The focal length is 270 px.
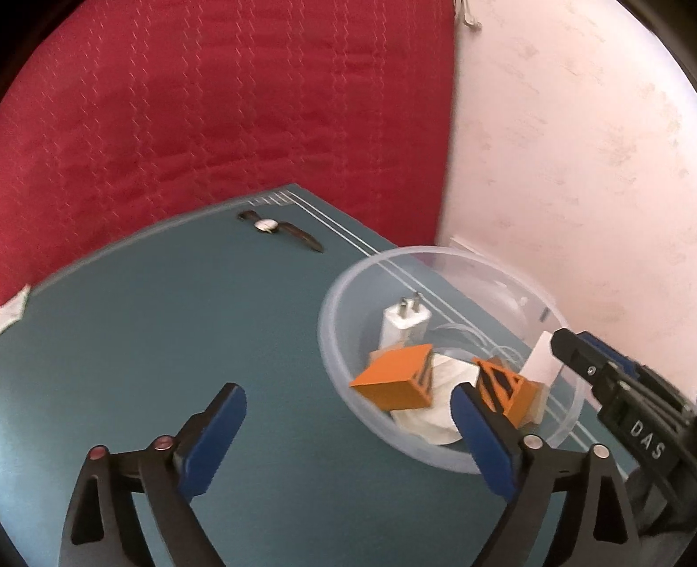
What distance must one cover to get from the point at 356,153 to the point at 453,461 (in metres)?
0.614

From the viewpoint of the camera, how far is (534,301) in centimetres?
22.7

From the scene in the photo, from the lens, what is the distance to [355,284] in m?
0.234

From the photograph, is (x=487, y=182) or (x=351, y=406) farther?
(x=487, y=182)

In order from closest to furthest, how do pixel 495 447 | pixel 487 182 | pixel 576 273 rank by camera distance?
pixel 495 447 < pixel 576 273 < pixel 487 182

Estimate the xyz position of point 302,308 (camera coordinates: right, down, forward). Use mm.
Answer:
(-42, 23, 249)

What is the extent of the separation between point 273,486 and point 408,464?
3.28 inches

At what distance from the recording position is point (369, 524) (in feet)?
0.350

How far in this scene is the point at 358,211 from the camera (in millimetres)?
667

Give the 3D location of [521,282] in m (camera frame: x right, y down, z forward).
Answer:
(0.178, -0.005, 0.243)

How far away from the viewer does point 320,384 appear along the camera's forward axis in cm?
18.5

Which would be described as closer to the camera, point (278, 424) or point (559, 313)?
point (278, 424)

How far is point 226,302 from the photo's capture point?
0.252m

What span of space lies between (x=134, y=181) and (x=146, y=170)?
0.030 m

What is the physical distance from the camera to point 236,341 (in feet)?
0.697

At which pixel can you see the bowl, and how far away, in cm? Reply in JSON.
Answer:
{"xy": [335, 352], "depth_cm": 16.7}

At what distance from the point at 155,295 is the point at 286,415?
8.56 inches

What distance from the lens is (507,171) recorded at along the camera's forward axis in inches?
24.29
